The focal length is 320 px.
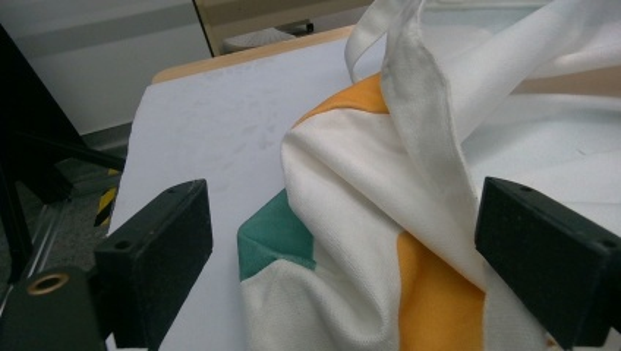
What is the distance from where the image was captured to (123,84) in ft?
4.189

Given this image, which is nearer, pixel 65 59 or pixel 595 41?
pixel 595 41

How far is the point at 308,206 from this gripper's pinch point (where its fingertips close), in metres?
0.041

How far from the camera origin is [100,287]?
0.063 meters

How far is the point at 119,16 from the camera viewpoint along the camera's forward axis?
44.66 inches

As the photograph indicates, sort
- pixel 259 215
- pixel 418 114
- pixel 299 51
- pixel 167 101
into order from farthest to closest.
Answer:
pixel 299 51 → pixel 167 101 → pixel 259 215 → pixel 418 114

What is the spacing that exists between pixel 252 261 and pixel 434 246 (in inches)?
3.49

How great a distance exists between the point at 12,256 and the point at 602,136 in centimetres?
143.3

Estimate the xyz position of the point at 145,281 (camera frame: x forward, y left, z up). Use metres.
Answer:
(0.063, 0.033, -0.021)

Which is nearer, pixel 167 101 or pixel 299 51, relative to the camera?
pixel 167 101

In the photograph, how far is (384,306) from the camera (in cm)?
11.4

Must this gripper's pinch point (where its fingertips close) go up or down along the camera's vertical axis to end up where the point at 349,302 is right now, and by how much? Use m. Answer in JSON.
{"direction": "down", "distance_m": 0.043}

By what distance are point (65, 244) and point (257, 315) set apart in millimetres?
1258

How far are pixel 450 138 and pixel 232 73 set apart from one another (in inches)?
12.03

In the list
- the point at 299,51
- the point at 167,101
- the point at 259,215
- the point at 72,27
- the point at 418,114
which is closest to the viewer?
the point at 418,114

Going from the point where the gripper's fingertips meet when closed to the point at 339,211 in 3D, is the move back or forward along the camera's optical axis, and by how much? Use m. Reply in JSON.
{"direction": "forward", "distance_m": 0.035}

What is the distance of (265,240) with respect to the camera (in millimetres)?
173

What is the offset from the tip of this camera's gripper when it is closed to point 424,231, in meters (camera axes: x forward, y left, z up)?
(0.026, -0.040, -0.017)

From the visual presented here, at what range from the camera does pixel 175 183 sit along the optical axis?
0.800 ft

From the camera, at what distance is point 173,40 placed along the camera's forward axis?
48.50 inches

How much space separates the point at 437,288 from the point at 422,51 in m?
0.108

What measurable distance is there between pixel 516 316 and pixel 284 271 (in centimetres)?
9.4

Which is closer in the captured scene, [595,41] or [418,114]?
[418,114]

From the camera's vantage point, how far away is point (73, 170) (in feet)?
4.377

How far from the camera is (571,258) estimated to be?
0.217ft

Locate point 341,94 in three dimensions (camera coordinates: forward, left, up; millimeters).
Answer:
(199, -19, 51)

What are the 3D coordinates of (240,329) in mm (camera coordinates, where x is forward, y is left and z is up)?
(158, 35, -77)
